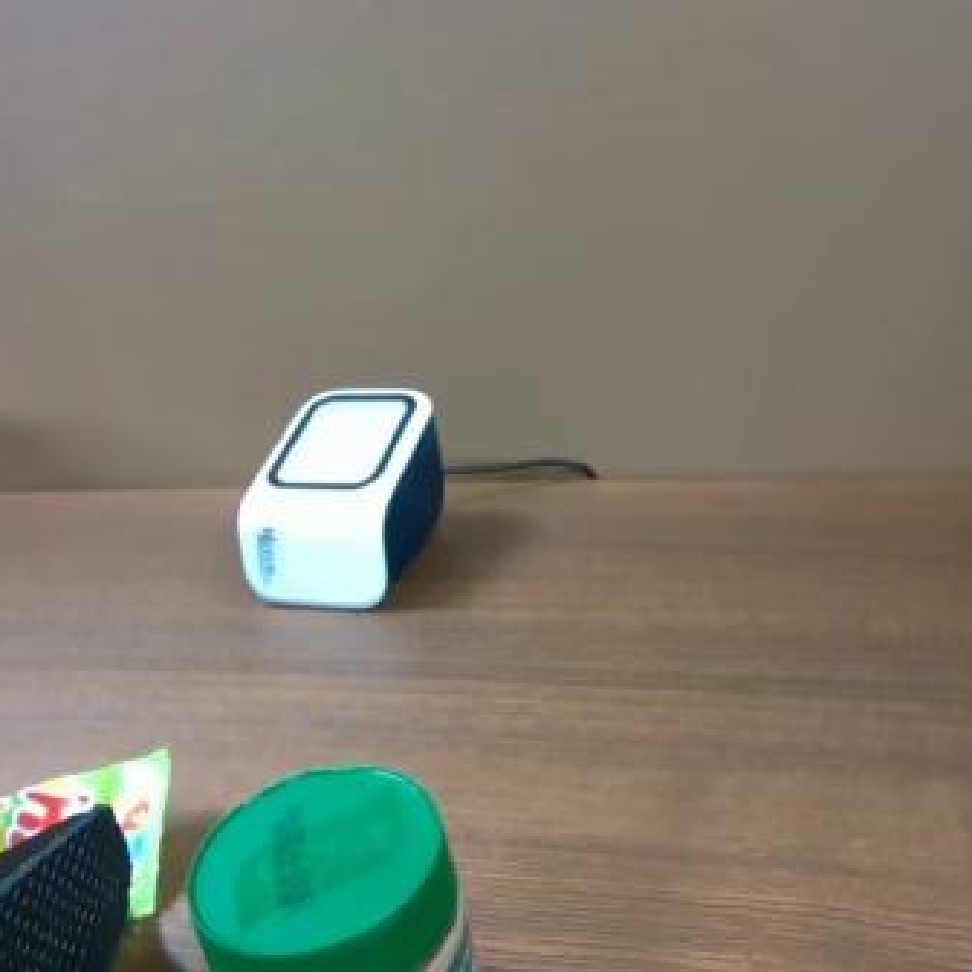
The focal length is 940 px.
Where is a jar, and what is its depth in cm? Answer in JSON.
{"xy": [328, 909], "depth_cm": 21.9}
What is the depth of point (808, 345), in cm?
58.7
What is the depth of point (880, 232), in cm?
54.9
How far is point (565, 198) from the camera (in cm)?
57.0
